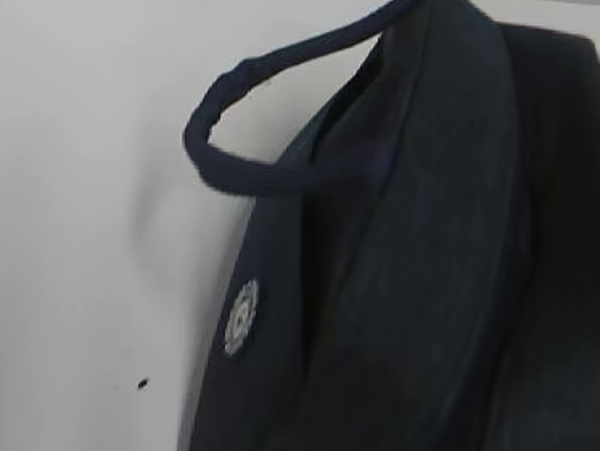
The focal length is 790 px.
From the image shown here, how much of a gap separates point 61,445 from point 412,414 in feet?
0.647

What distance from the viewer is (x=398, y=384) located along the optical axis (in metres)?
0.277

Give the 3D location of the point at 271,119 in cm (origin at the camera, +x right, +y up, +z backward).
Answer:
(-2.0, 7.5, -56.2)

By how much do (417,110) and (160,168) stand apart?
9.95 inches

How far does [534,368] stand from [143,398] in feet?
0.713

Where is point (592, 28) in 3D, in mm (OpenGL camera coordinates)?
(260, 177, -731)

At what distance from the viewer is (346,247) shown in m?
0.288

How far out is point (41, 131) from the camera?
1.654 ft

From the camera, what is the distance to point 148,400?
0.417 meters

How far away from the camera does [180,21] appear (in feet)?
1.981

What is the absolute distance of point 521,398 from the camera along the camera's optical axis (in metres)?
0.271

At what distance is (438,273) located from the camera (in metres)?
0.279

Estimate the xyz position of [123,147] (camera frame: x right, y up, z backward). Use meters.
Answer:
(-0.117, 0.051, -0.514)

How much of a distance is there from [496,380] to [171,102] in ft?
1.125

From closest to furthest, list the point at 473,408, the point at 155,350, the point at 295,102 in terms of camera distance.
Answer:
the point at 473,408 < the point at 155,350 < the point at 295,102

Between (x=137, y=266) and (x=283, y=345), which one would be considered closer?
(x=283, y=345)

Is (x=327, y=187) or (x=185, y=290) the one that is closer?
(x=327, y=187)

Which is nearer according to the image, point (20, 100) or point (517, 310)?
point (517, 310)

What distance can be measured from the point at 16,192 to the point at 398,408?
29.3 cm

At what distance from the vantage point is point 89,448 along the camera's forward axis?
0.394m

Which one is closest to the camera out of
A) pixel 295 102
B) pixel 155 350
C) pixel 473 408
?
pixel 473 408

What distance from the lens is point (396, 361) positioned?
0.907 feet

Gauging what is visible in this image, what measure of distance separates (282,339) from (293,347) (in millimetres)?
13
